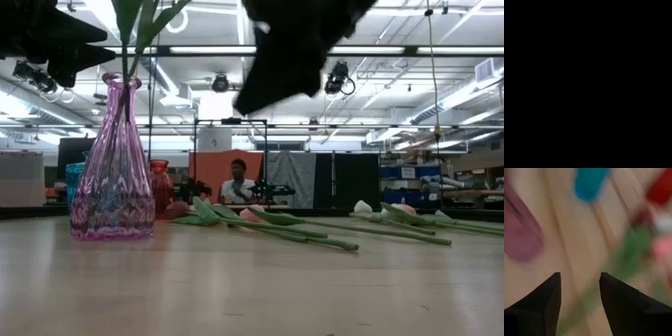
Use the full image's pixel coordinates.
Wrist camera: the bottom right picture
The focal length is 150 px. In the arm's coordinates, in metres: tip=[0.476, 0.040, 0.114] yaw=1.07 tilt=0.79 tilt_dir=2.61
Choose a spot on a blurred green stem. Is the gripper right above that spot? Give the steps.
Blurred green stem: at (622, 256)
Spot straight below the gripper: (572, 299)
Gap right in the image ≈ 0.083 m
Gap up in the image ≈ 0.068 m
Image right, in the arm's axes = (cos(yaw), sin(yaw)) = (cos(1.07), sin(1.07)) = (0.480, 0.877)
Image up, in the arm's axes = (-sin(yaw), cos(yaw)) = (-0.877, 0.480)
Move = gap right · image right + gap up · image up = 0.083 · (0.480, 0.877) + 0.068 · (-0.877, 0.480) = (-0.020, 0.105) m
Goal = tip + move = (0.476, 0.040) + (-0.020, 0.105) = (0.456, 0.145) m
Distance to move = √((-0.020)² + 0.105²) = 0.107 m
Lined up (within 0.02 m)? 0.107 ≥ 0.02, so no
